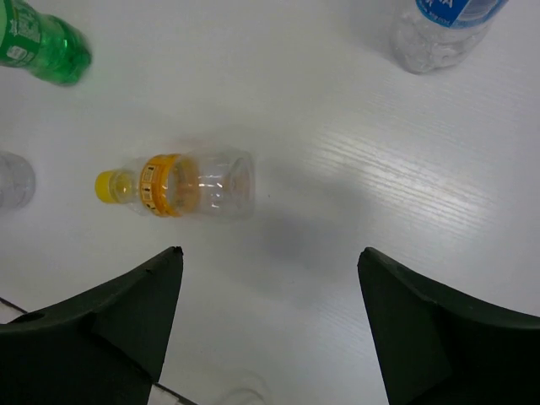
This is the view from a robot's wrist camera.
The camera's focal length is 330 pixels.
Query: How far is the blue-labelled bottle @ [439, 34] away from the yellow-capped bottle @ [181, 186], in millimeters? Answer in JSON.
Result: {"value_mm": 227}
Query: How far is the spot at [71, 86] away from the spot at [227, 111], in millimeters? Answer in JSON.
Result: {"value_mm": 176}
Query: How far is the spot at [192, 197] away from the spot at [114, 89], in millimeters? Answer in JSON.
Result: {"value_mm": 143}
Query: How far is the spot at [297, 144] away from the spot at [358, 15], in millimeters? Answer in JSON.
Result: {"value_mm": 120}
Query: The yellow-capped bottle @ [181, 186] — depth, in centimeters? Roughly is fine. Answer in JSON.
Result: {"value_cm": 29}
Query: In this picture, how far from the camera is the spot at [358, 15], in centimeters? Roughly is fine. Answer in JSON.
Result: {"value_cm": 28}
